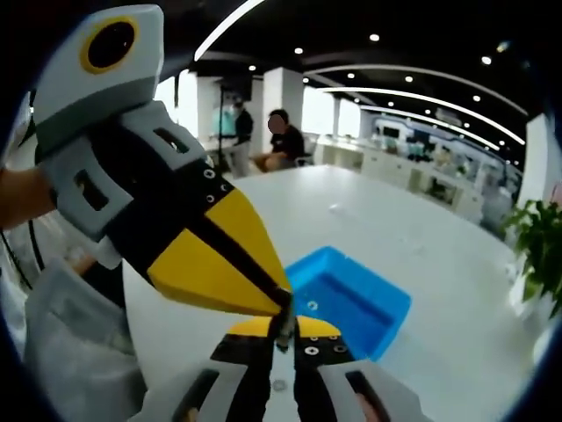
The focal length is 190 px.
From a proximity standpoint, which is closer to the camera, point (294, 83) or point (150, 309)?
point (150, 309)

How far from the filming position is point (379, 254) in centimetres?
38.0

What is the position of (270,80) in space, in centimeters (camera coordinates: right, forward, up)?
(-29.7, 319.2, 314.6)

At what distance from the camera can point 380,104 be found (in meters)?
4.25

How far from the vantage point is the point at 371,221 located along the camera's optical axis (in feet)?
1.67

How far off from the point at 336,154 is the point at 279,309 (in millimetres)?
3352

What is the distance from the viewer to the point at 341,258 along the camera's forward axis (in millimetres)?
292

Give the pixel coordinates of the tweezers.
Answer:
[283,323]

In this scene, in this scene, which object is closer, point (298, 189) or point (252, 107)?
point (298, 189)

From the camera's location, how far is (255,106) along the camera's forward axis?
3.62 meters

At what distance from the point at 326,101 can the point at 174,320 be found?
5.48 metres

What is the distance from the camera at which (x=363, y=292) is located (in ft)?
0.87

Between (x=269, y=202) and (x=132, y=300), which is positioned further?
(x=269, y=202)

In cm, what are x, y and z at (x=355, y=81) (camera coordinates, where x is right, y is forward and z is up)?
(184.3, 349.3, 367.5)

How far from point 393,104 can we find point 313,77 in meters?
2.51

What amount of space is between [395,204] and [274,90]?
3852mm

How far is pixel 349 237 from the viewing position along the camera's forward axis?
0.43m

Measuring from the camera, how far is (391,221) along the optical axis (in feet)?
1.69
